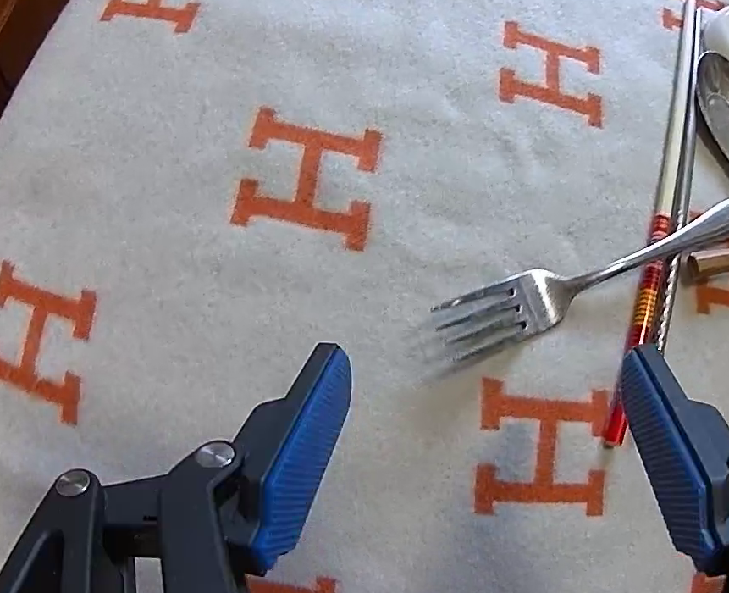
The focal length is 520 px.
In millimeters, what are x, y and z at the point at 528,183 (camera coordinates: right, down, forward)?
(59, -41, 178)

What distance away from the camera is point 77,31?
0.589ft

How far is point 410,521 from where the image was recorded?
0.150 metres

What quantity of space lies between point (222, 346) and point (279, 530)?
85 millimetres

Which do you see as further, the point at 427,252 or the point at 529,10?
the point at 529,10

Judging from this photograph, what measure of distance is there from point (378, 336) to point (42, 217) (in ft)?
0.422

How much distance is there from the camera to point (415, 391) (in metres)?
0.160

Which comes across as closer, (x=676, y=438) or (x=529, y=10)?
(x=676, y=438)

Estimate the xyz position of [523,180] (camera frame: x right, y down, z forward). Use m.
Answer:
(0.057, -0.041, 0.178)

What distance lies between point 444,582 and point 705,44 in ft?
0.898

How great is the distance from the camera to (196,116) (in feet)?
0.573

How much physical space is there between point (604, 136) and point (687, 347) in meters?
0.091

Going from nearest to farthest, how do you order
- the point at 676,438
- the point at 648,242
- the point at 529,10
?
1. the point at 676,438
2. the point at 648,242
3. the point at 529,10

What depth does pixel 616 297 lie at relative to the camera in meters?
0.171

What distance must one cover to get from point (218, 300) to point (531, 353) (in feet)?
0.334

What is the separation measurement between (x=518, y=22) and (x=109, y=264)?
18.9 centimetres

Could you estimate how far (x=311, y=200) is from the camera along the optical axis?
171 millimetres

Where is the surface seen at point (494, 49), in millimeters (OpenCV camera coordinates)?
(50, -101, 191)

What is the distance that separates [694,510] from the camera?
61 millimetres

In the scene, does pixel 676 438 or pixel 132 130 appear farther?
pixel 132 130

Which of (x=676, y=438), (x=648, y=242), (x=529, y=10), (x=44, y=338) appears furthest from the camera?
(x=529, y=10)

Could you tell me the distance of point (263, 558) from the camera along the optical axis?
0.244 ft

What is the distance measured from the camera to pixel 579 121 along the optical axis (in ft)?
0.611
